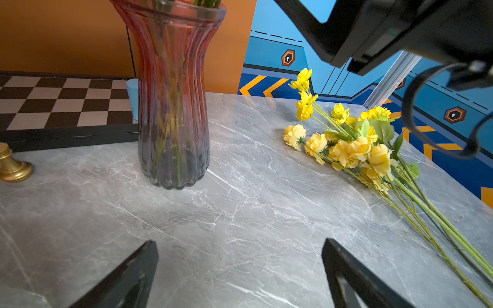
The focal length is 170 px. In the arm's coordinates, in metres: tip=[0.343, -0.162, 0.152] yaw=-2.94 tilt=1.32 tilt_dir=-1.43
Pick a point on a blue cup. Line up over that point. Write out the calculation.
Blue cup: pixel (132, 97)
Spot straight below the gripper: (209, 301)
Offset right in the image ≈ -0.157 m
Offset up in the image ≈ 0.212 m
Image right, in the arm's axes = (cos(yaw), sin(yaw)) = (cos(-2.94), sin(-2.94)) = (-0.980, -0.200)
Image up, in the arm's axes = (-sin(yaw), cos(yaw)) = (0.200, -0.980)
Move = offset right × image right + offset up × image up = -0.157 × (-0.980, -0.200) + 0.212 × (0.200, -0.980) = (0.196, -0.176) m
New position = tip + move = (0.343, -0.162) + (0.196, -0.176) = (0.539, -0.338) m
Length of the move = √(0.196² + (-0.176)²) = 0.263 m
Already lined up (within 0.02 m)? 0.263 ≥ 0.02, so no
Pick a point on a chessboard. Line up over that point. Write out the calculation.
Chessboard: pixel (66, 104)
Spot straight below the gripper: (209, 301)
Offset right in the image ≈ -0.265 m
Offset up in the image ≈ 0.217 m
Image right, in the arm's axes = (cos(yaw), sin(yaw)) = (cos(-2.94), sin(-2.94)) = (-0.980, -0.200)
Image up, in the arm's axes = (-sin(yaw), cos(yaw)) = (0.200, -0.980)
Move = offset right × image right + offset up × image up = -0.265 × (-0.980, -0.200) + 0.217 × (0.200, -0.980) = (0.303, -0.160) m
New position = tip + move = (0.343, -0.162) + (0.303, -0.160) = (0.646, -0.322) m
Length of the move = √(0.303² + (-0.160)²) = 0.343 m
Already lined up (within 0.02 m)? 0.343 ≥ 0.02, so no
